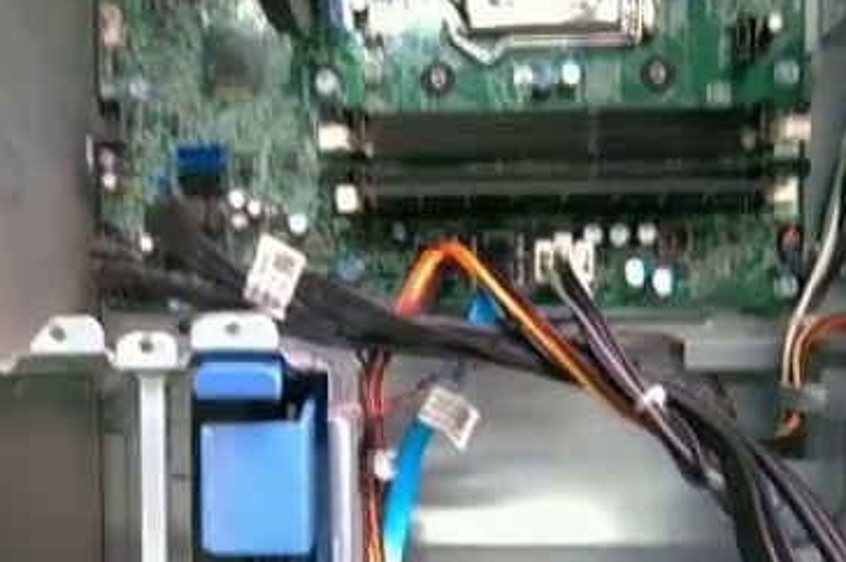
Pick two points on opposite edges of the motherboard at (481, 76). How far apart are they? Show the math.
True size ≈ 24.2 cm
Endpoints: (101, 76), (805, 76)
Size in the image = 805 − 101 = 704 px
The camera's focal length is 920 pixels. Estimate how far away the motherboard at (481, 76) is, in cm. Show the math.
Distance from the camera = focal length × true size / size in the image = 920 × 24.2 / 704 = 31.6 cm
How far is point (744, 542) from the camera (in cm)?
22.9
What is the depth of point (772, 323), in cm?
31.9
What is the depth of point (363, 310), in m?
0.25
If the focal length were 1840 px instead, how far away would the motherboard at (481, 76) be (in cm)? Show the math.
Distance from the camera = focal length × true size / size in the image = 1840 × 24.2 / 704 = 63.2 cm
